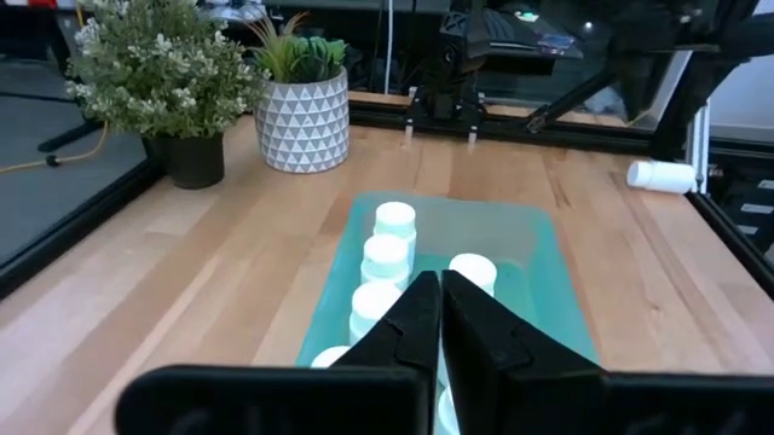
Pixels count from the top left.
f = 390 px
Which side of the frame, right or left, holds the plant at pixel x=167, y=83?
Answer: left
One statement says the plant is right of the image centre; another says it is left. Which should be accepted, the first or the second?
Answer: the second
